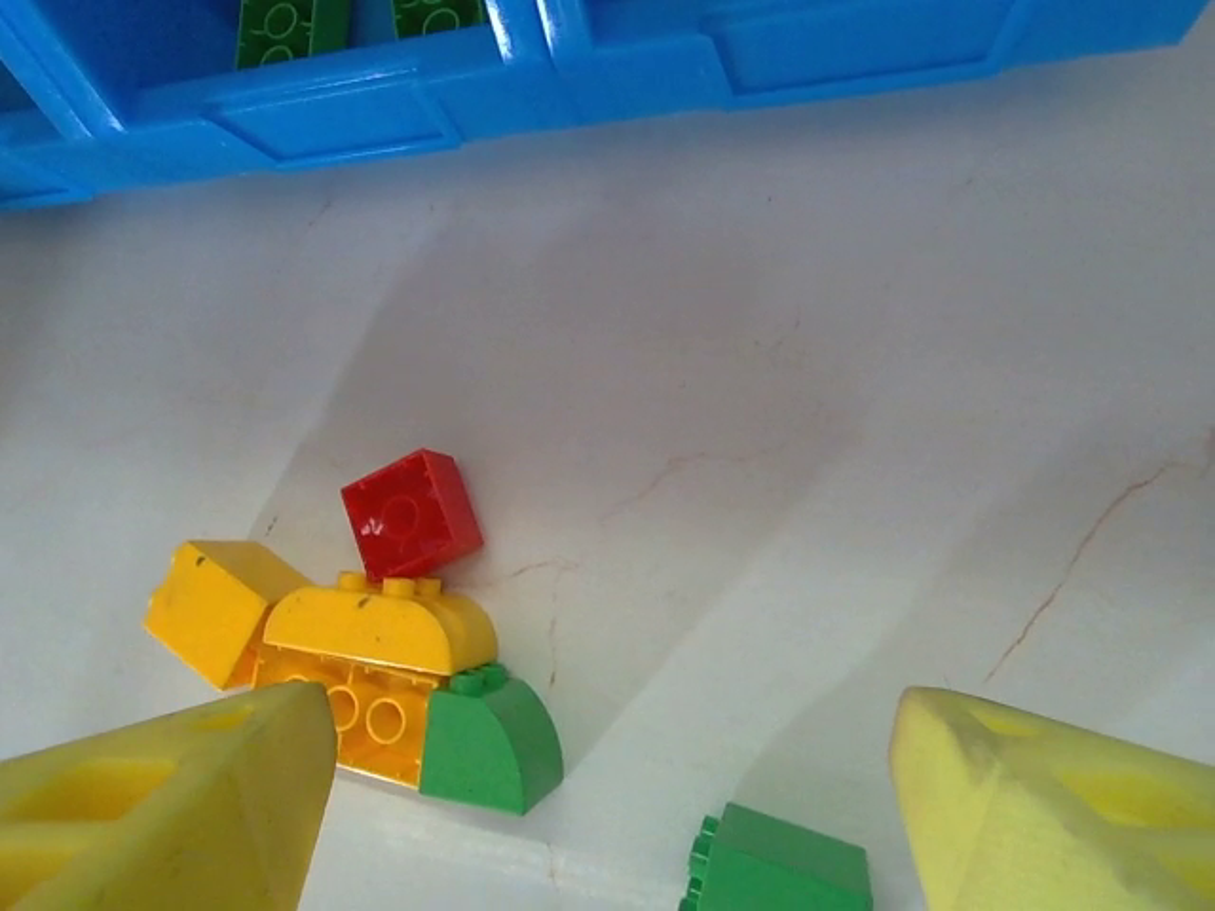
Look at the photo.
If a detector's box slid from the red brick seen at [412, 513] onto the single green brick seen at [779, 864] by mistake, did it slide right or left?
right

If y counts upward from the bottom of the image, does max(y of the rounded green brick seen at [488, 743], y of the red brick seen at [412, 513]) equal the y of the rounded green brick seen at [488, 743]?
no

A scan reads the image's pixels row by row starting from the top. Which does it reach first, the red brick seen at [412, 513] or the rounded green brick seen at [488, 743]?
the red brick

Viewed from the camera, which direction does the rounded green brick seen at [488, 743] move if it trades places with the single green brick seen at [779, 864]: left or right?
right

If the arm swaps the places of the yellow block seen at [213, 606] and the red brick seen at [412, 513], which way does the yellow block seen at [213, 606] travel in the image, right or left?
right

